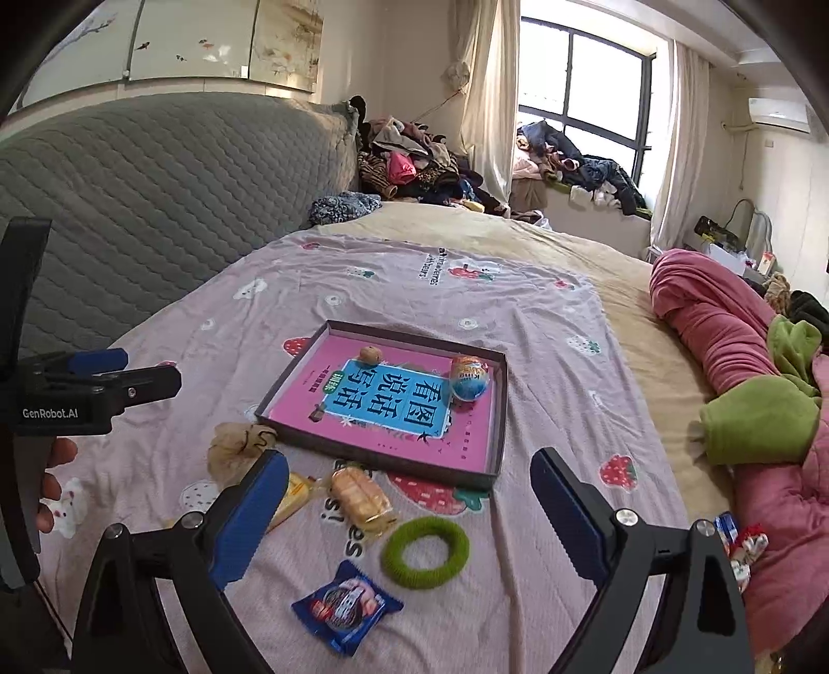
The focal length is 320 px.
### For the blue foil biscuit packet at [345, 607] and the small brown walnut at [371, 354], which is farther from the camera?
the small brown walnut

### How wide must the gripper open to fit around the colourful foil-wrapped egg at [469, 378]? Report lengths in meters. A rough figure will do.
0.05 m

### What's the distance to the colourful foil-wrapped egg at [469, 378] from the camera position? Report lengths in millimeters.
414 mm

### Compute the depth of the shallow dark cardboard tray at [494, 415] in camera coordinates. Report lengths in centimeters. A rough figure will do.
42 cm

